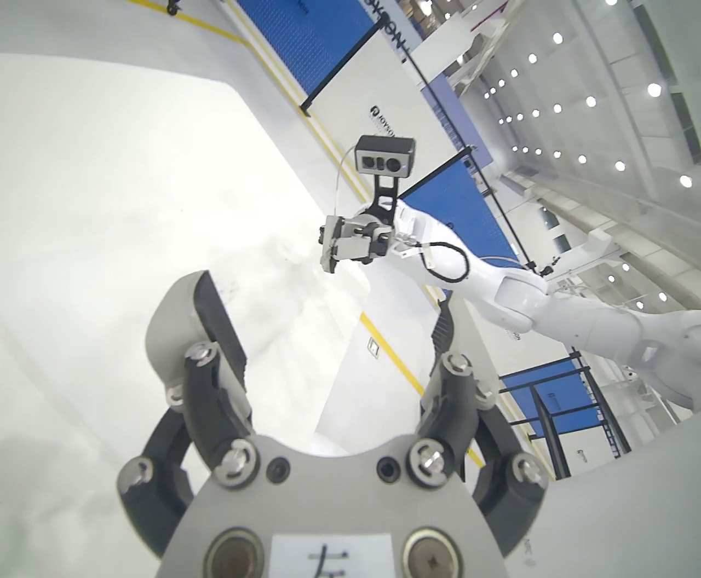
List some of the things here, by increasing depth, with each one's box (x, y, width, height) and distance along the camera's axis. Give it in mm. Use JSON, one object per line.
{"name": "blue partition panel", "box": [238, 0, 135, 94], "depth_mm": 2353}
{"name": "blue partition panel", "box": [406, 163, 110, 96], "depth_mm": 2616}
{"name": "blue partition panel", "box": [502, 359, 98, 77], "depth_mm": 2939}

